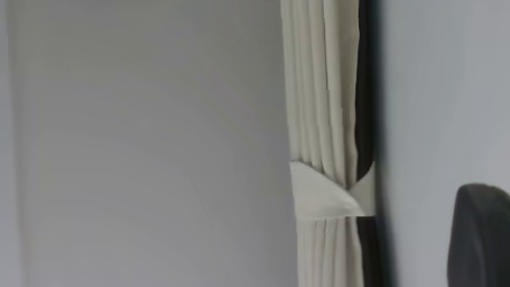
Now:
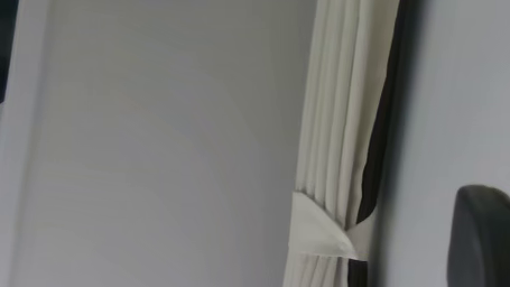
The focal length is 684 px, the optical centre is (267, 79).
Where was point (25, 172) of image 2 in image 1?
[19, 197]
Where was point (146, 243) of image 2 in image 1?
[154, 243]
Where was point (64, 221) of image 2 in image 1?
[68, 237]
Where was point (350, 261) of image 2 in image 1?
[358, 219]
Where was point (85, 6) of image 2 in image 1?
[45, 19]
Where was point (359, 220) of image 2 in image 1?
[359, 177]
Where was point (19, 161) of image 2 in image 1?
[11, 188]
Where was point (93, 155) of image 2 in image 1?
[84, 166]
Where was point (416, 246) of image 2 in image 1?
[417, 190]
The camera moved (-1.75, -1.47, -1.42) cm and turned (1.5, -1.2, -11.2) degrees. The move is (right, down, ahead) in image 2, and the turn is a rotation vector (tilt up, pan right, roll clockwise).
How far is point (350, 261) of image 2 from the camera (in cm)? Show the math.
Same point in image 1: (358, 219)
Lens distortion: small
Corrected for the turn = (358, 219) rotated by (-1.5, 1.2, 11.2) degrees = (342, 255)
Disparity in x = 342 - 350 = -8 px, too small to triangulate
Depth by eye ≈ 129.7 cm
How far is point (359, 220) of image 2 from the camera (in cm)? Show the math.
Same point in image 1: (359, 177)
Lens distortion: small
Corrected for the turn = (359, 177) rotated by (-1.5, 1.2, 11.2) degrees = (351, 213)
Disparity in x = 351 - 359 = -8 px, too small to triangulate
Depth by eye ≈ 129.3 cm
